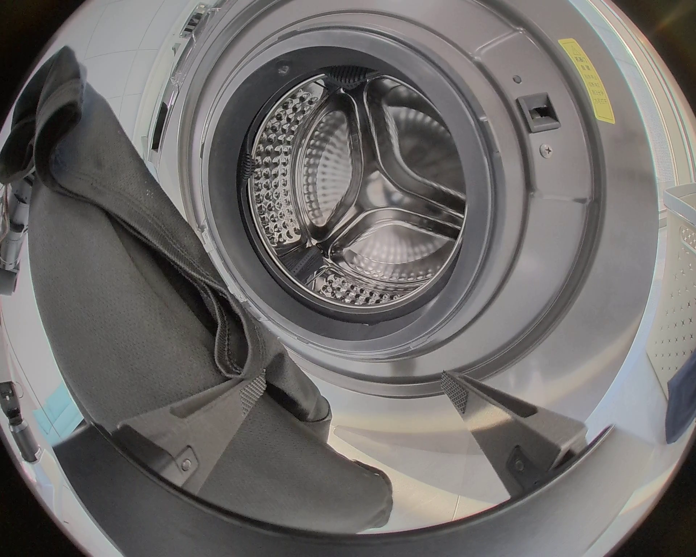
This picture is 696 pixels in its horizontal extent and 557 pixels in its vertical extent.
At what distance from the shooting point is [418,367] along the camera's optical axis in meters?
0.179

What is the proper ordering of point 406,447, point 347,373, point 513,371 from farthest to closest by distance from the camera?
1. point 406,447
2. point 347,373
3. point 513,371

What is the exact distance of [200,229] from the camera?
0.837 ft

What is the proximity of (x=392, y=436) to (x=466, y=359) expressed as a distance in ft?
0.946

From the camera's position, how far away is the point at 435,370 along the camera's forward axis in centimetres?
17.0

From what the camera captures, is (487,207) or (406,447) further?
(406,447)

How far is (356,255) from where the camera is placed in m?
0.494

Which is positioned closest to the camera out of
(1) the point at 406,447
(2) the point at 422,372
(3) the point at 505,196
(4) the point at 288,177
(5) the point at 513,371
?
(3) the point at 505,196

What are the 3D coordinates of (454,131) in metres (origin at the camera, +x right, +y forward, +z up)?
(0.057, 0.078, 0.079)

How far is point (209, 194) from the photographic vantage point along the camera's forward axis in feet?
0.642

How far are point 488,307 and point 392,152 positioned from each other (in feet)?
1.127

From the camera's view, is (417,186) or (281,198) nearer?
(417,186)

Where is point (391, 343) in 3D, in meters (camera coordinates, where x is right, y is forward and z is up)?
(0.041, 0.173, -0.063)

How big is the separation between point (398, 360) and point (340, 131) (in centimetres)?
47.0

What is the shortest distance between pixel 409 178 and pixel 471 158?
0.297 m

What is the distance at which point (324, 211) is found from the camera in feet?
1.575

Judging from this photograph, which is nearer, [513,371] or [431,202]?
[513,371]

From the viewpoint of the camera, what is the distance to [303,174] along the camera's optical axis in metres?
0.457

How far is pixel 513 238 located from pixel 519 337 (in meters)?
0.081

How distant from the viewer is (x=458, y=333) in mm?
139

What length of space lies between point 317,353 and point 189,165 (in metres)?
0.331

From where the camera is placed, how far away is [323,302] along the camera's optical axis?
0.960 feet

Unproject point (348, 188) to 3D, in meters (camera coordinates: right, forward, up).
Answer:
(-0.002, 0.410, 0.205)
